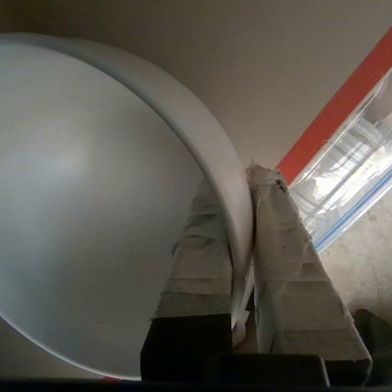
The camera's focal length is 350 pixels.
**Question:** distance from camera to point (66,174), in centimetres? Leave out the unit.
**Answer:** 15.9

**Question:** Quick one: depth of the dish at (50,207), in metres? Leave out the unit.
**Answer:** 0.161

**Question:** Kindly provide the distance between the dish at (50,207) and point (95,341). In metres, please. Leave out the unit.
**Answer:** 0.062

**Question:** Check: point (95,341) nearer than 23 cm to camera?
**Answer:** yep

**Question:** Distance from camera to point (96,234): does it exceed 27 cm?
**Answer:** nope

